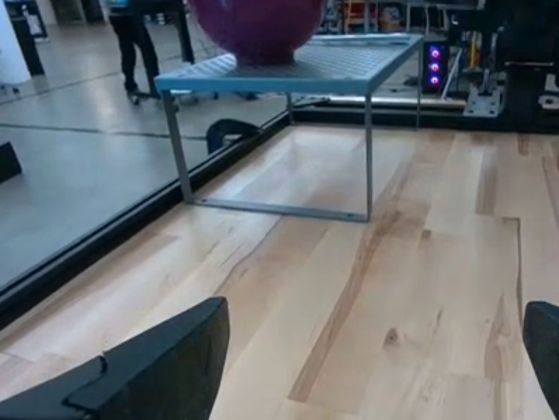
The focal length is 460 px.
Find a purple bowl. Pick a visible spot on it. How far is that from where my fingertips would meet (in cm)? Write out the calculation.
Where the fingertips would meet: pixel (379, 318), depth ≈ 11.0 cm
Purple bowl: pixel (259, 23), depth ≈ 52.2 cm
Forward = object depth - fingertip depth = 52.2 - 11.0 = 41.2 cm
Right of the fingertips ≈ -10.0 cm
Down from the fingertips ≈ -26.8 cm
Straight-line distance = sqrt(forward^2 + right^2 + down^2) = sqrt(41.2^2 + (-10.0)^2 + (-26.8)^2) = 50.2 cm
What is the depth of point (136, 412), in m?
0.07
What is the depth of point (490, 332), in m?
0.40
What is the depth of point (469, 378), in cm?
35.5
